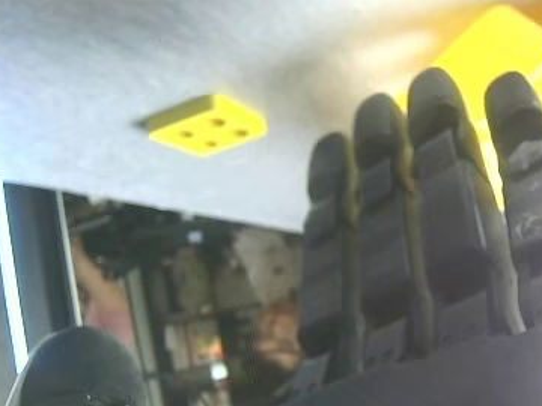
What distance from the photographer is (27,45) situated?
0.191m

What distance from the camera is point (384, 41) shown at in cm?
20.9

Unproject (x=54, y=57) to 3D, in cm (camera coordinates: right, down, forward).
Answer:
(-7.2, -4.8, 19.9)

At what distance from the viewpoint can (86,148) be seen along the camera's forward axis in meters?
0.271

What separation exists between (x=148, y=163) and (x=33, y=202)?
235 mm

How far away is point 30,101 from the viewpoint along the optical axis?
22.4 cm

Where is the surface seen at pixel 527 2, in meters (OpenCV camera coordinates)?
(0.099, -0.079, 0.192)

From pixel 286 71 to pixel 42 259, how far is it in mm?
343

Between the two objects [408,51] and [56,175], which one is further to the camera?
[56,175]

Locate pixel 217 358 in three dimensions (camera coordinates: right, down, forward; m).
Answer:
(-0.151, 0.433, 1.392)

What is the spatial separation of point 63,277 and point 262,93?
335mm

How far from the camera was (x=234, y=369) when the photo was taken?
1.396 meters

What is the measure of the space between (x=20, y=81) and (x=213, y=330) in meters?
1.248

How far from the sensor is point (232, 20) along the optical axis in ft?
0.618

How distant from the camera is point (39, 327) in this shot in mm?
457

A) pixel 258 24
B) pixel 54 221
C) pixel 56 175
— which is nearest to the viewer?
pixel 258 24

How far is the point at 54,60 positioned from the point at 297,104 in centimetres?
10.2

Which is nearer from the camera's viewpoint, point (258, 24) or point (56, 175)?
point (258, 24)

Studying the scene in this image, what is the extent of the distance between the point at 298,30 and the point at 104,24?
0.212ft

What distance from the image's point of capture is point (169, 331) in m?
1.382

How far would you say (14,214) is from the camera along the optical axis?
0.469 meters

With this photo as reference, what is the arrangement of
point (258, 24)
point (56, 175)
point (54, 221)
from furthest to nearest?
point (54, 221) → point (56, 175) → point (258, 24)
